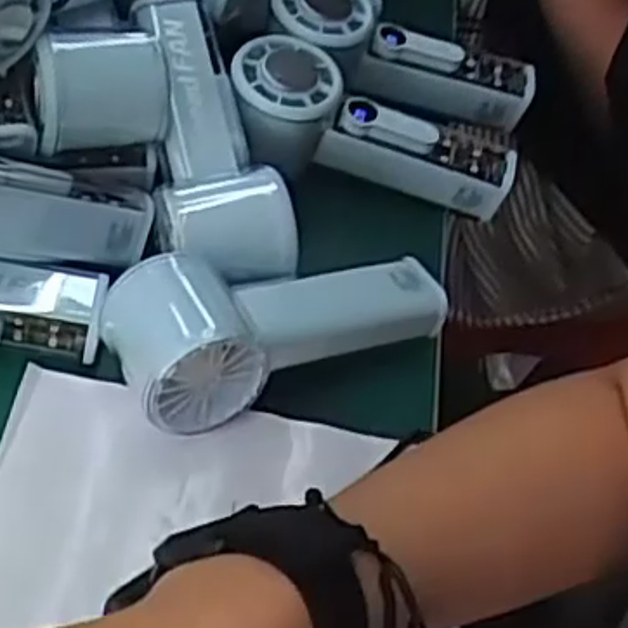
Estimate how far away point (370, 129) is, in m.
0.52
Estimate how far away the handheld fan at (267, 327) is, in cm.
46.3
